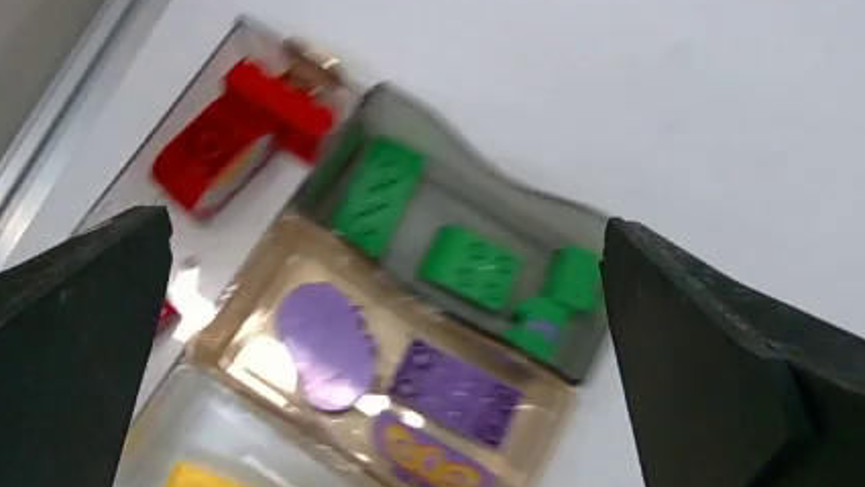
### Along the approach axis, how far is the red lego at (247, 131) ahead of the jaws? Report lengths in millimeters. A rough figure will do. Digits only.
184

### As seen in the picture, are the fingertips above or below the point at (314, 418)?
above

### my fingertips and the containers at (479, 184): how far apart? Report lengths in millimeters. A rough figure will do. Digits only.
289

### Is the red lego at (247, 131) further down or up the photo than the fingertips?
up

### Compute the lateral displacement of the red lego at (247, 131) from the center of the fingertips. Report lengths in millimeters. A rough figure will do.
81 to the left

